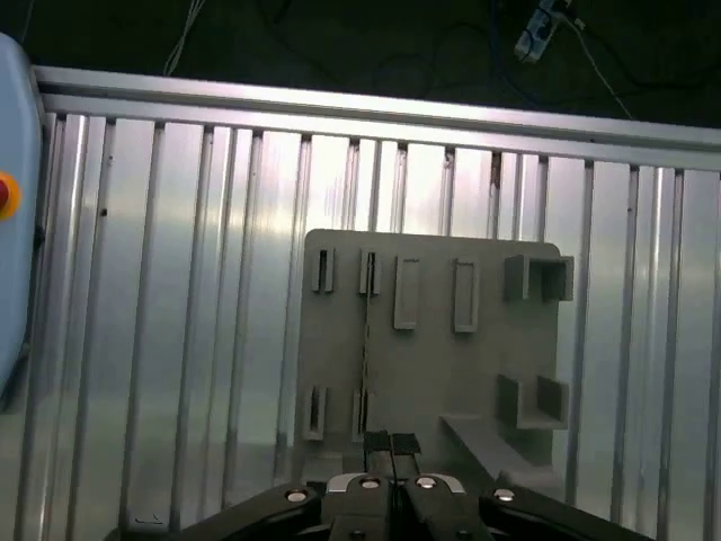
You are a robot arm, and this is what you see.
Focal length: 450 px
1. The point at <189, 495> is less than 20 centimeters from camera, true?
No
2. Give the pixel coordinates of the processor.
Not in the image
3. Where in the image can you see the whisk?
Whisk not visible
